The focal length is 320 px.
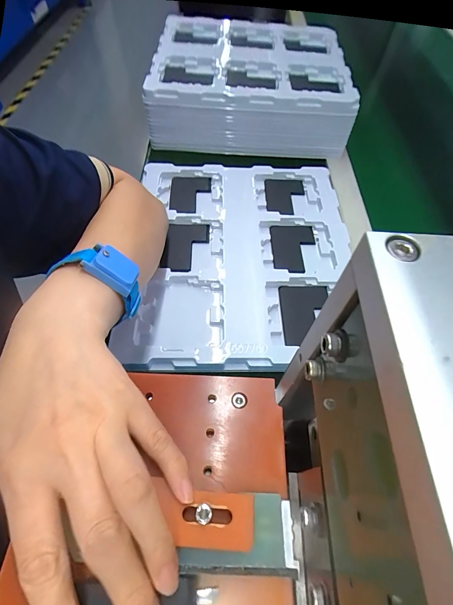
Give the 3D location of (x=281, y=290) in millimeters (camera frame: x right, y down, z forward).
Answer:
(65, -14, 375)

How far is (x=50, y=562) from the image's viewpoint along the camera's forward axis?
0.433 feet

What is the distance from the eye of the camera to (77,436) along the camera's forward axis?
14.4 centimetres

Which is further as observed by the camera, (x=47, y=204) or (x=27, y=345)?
(x=47, y=204)

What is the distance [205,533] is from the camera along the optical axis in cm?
15.2

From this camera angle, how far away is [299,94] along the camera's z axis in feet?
1.510

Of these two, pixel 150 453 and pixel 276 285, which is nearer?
pixel 150 453

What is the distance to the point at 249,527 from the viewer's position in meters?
0.152

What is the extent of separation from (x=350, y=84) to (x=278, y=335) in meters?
0.428

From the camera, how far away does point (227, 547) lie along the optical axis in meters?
0.149

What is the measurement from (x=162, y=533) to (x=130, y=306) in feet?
0.472

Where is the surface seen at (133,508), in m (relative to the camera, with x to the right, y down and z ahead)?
(-0.039, 0.086, 0.133)

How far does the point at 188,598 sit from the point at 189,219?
0.373 metres

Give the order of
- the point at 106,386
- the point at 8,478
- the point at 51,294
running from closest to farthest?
the point at 8,478 < the point at 106,386 < the point at 51,294

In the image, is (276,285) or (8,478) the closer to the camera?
(8,478)

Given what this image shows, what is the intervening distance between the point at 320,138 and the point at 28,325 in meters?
0.495

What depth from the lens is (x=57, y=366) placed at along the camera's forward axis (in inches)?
6.48

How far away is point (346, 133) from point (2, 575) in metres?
0.604

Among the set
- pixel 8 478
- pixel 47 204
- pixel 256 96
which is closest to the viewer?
pixel 8 478

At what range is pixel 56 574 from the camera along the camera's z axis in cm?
13.2

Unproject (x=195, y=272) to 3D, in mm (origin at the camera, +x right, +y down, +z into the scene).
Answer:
(-36, -35, 372)

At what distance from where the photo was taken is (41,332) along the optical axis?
0.177 meters

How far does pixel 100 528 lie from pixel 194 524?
1.80 inches
